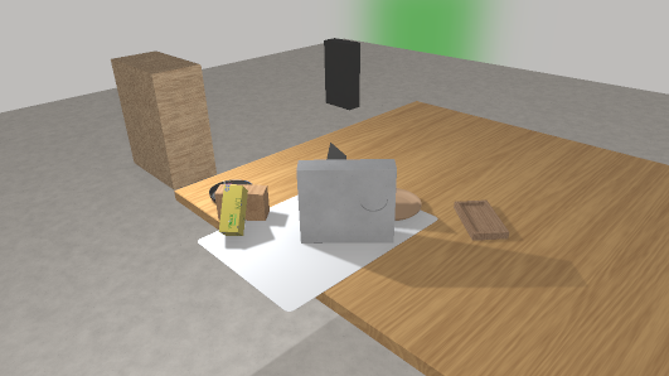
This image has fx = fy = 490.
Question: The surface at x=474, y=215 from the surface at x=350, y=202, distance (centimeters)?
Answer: 30.0cm

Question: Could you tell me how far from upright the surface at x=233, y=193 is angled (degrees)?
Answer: 44°

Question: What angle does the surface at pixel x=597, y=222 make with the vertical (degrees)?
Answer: 90°

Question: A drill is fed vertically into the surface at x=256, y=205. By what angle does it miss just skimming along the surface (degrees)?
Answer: 0°

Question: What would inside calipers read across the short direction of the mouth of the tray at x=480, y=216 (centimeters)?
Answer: 5.8cm

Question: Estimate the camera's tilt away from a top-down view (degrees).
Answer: 62°

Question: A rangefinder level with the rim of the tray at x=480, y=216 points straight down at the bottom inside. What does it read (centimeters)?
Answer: 0.8cm

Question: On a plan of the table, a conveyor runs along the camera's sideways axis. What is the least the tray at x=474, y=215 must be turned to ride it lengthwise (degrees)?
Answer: 86°

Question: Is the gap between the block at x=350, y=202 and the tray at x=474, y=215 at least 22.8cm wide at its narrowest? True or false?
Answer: false

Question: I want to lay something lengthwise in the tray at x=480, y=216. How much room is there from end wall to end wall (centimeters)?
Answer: 11.8cm

